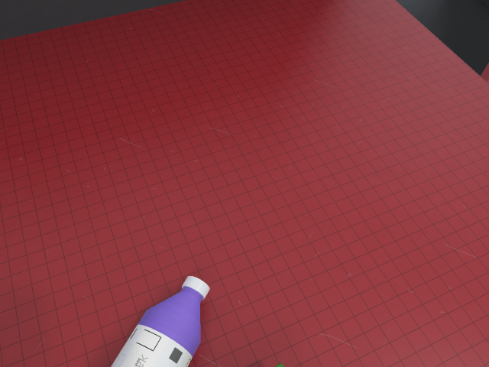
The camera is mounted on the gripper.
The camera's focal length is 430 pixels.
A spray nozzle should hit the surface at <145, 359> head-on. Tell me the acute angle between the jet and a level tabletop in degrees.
about 88°
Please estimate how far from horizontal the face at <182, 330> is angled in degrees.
about 31°
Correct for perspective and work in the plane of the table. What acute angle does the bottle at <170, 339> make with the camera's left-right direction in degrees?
about 64°
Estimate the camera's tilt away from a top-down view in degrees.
about 35°
